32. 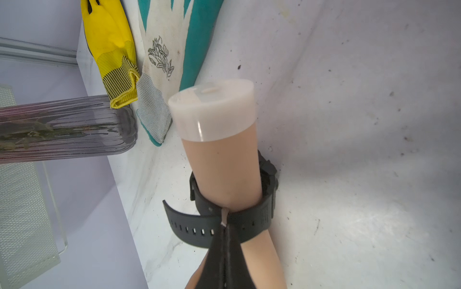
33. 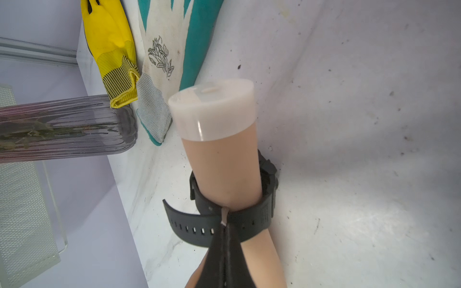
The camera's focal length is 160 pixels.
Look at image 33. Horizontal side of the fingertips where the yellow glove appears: left
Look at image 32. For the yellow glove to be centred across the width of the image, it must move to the right.
